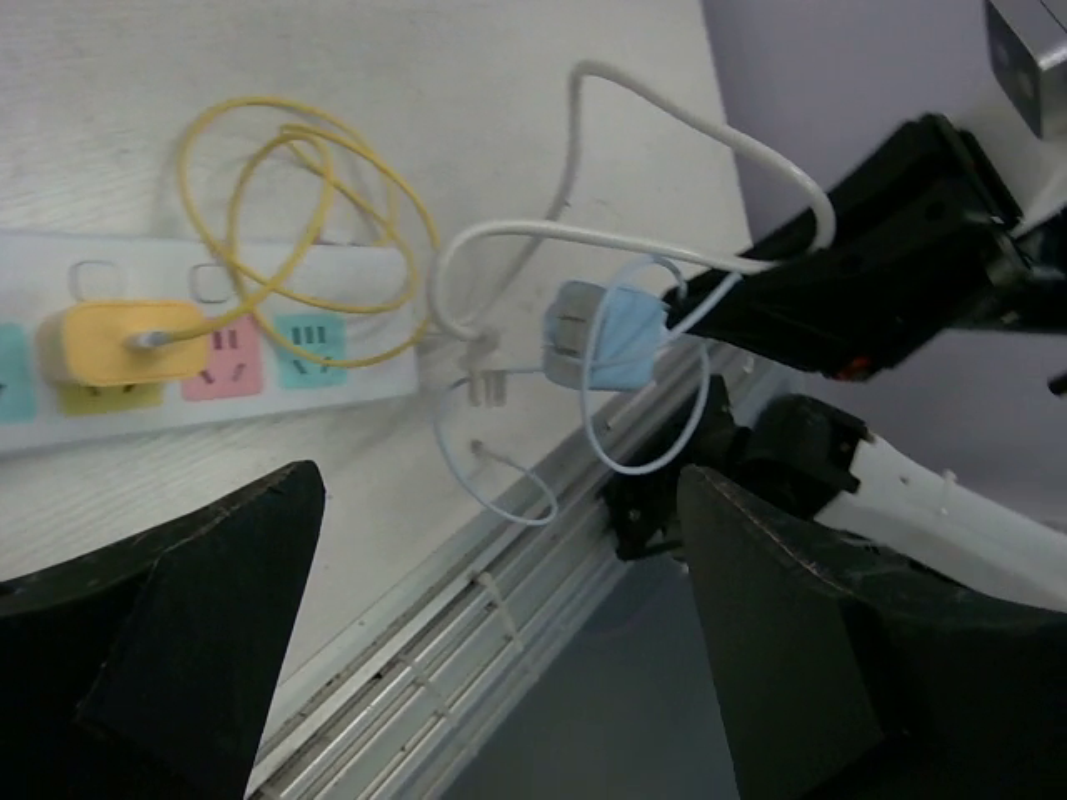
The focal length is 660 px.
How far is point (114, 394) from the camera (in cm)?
24.9
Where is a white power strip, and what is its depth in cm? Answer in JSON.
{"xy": [254, 379], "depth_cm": 29.2}
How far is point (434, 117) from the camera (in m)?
0.389
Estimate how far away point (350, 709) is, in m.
0.364
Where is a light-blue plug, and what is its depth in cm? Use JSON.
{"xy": [636, 317], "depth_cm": 25.9}
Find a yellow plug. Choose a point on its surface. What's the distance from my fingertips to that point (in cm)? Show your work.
Where the fingertips would meet: pixel (497, 480), depth: about 14.9 cm
Yellow plug: pixel (87, 349), depth: about 21.3 cm
Ahead = object depth - fingertip depth = 21.3 - 14.9 = 6.4 cm
Right of the fingertips: about -13.7 cm
Down from the fingertips: about -3.6 cm
Total distance = sqrt(ahead^2 + right^2 + down^2) = sqrt(6.4^2 + (-13.7)^2 + (-3.6)^2) = 15.5 cm
